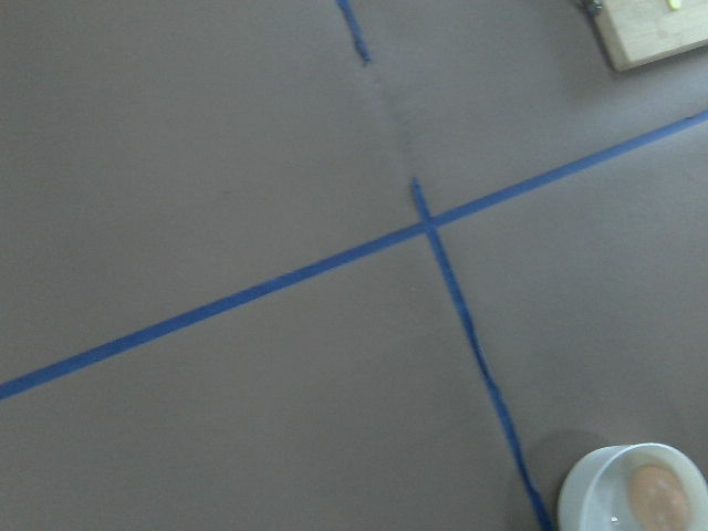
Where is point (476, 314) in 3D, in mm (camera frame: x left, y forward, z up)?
(-98, 414, -37)

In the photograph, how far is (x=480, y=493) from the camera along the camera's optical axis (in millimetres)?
400

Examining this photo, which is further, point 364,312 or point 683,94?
point 683,94

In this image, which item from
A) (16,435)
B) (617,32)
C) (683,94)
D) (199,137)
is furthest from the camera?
(683,94)

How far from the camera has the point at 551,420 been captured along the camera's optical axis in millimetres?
427

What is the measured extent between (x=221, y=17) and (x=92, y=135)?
0.127 m

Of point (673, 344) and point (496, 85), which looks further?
point (673, 344)

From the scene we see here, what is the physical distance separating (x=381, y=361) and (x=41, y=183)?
0.843 ft

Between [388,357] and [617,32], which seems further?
[617,32]

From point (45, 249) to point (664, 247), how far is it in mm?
514

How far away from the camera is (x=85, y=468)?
1.035ft

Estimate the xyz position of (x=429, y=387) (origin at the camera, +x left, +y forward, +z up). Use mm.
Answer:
(-58, 395, -92)

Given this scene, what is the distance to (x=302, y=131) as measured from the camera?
383mm

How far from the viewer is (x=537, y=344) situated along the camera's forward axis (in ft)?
1.411

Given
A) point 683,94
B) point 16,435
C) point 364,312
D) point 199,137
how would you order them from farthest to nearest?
point 683,94 → point 364,312 → point 199,137 → point 16,435

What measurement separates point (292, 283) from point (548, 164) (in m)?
0.252

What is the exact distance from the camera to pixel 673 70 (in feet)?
1.686

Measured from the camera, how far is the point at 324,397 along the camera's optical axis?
368mm

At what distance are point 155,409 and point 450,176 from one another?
279mm

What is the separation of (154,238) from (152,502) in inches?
6.68

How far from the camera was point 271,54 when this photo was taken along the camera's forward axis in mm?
381

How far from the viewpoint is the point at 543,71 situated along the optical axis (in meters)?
0.461

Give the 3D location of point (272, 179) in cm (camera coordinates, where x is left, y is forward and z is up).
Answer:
(5.9, 37.2, 6.4)
